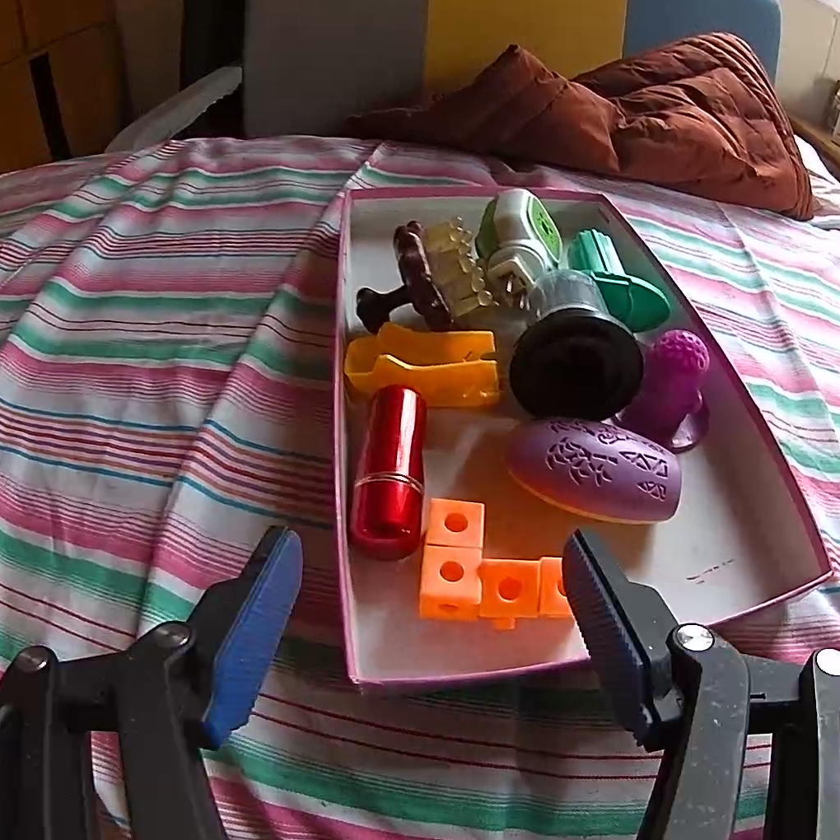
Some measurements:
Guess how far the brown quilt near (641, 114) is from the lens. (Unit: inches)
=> 17.5 inches
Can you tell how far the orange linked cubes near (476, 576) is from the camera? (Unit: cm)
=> 15.8 centimeters
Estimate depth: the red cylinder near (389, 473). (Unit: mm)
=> 181 millimeters
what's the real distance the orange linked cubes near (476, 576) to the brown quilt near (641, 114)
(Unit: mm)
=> 509 millimeters
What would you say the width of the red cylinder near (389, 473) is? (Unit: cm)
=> 2.4 centimeters
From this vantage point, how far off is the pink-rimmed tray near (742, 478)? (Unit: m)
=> 0.208 meters
